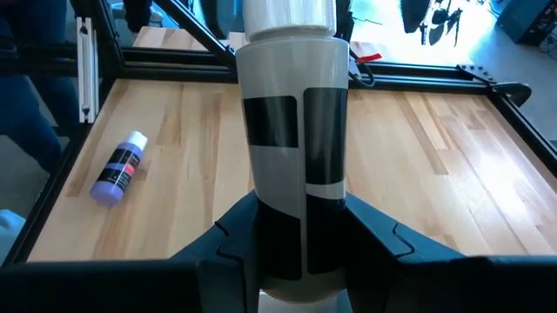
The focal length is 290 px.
Input: Of the paint bottle at 107,191 or the cap at 270,14, which one would someone be wrong to call the one on the right in this photo?
Output: the paint bottle
Input: When the wrist drifts left in the image from above the paint bottle at 107,191, is it going toward or away from the cap at 270,14?
Output: away from
Input: Zoomed in at the bottom of this image and scrolling up, which of the cap at 270,14 or the paint bottle at 107,191 comes into view first?
Output: the paint bottle
